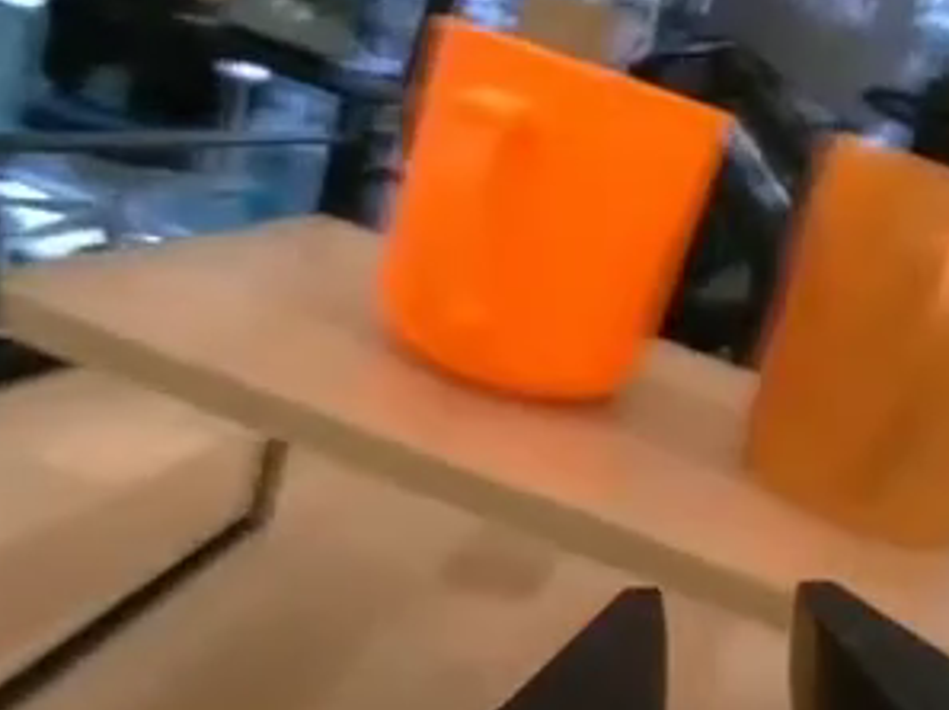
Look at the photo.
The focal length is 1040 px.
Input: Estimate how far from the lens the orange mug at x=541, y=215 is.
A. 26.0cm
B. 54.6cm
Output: A
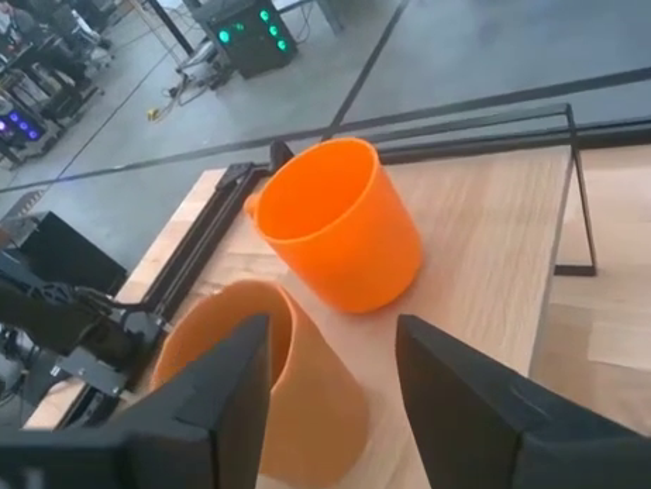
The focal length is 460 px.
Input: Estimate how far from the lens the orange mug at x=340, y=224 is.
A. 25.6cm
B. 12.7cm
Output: A
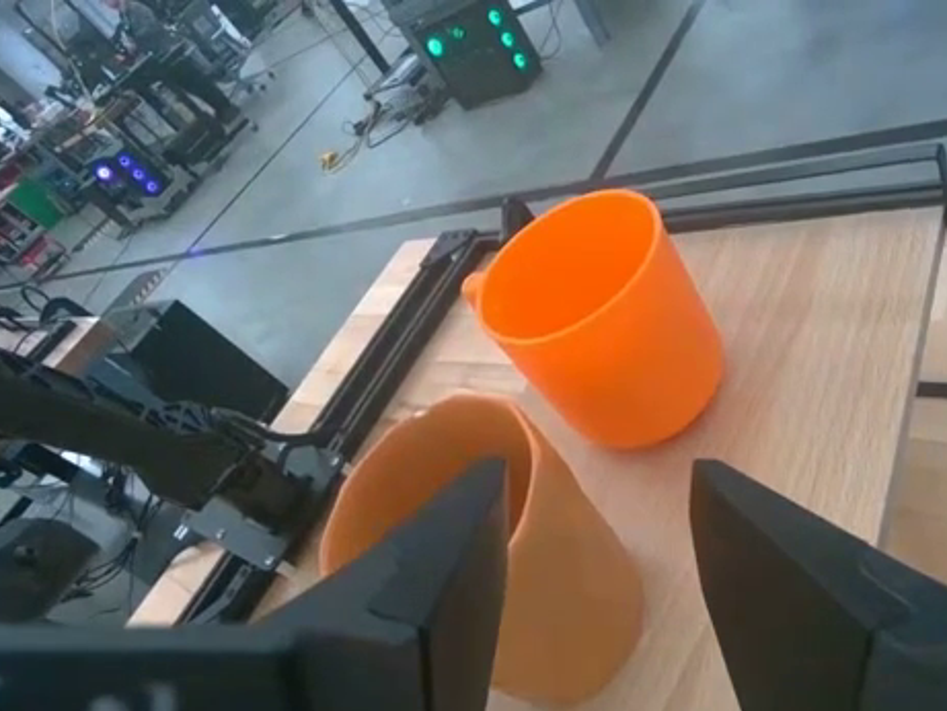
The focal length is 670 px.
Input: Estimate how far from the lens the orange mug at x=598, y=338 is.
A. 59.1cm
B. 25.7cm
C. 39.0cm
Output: B
